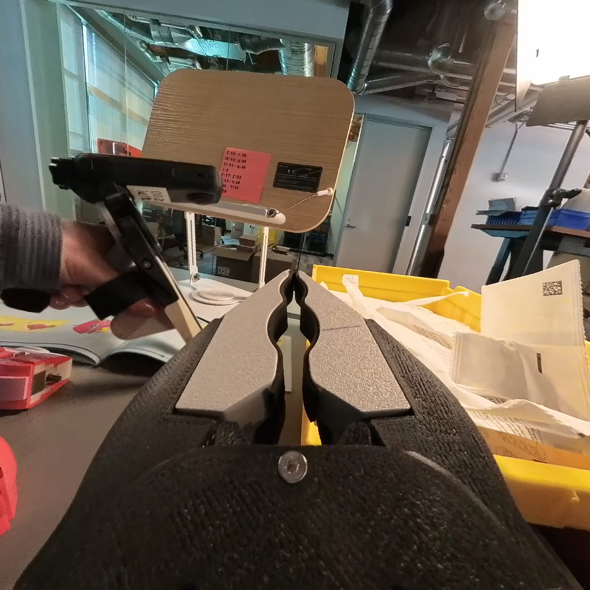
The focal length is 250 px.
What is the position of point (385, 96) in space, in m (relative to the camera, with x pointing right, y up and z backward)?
(1.222, 2.668, -3.330)

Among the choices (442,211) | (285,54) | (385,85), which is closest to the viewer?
(442,211)

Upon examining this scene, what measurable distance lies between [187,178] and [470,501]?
26.1 cm

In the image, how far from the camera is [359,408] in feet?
0.212

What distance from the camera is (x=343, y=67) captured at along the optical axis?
9.385 feet

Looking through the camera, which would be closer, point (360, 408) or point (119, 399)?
point (360, 408)

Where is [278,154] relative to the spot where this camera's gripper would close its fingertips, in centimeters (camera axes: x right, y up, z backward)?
(-2.5, 20.3, -22.7)

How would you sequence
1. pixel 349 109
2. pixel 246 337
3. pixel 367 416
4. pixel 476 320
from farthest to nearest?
pixel 349 109 → pixel 476 320 → pixel 246 337 → pixel 367 416

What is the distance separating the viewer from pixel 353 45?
258.4 centimetres

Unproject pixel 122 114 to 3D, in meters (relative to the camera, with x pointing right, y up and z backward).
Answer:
(-2.801, 2.931, -4.012)

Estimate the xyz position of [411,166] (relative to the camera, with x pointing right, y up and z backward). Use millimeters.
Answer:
(1718, 1895, -3647)

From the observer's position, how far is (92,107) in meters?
3.500

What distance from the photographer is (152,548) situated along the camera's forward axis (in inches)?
1.59

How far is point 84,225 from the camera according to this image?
0.202 metres

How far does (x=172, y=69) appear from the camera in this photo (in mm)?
3683

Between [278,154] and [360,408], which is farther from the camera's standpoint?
[278,154]

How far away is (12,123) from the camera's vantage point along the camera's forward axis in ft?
7.975

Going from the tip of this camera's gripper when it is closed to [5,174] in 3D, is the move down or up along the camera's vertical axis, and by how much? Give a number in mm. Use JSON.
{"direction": "up", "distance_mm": 1238}

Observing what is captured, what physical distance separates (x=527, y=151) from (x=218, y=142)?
5.611 metres

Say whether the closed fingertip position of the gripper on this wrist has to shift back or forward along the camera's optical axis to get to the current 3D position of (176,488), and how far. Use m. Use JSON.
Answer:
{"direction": "back", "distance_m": 0.106}

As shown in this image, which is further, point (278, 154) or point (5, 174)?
point (5, 174)

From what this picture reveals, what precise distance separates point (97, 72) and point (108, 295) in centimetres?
523.3

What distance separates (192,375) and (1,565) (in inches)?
5.43

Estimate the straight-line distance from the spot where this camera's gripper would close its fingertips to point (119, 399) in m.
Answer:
0.180

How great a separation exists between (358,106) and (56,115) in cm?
357.7

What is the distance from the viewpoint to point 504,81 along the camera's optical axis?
7.838 ft

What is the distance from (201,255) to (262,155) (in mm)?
4172
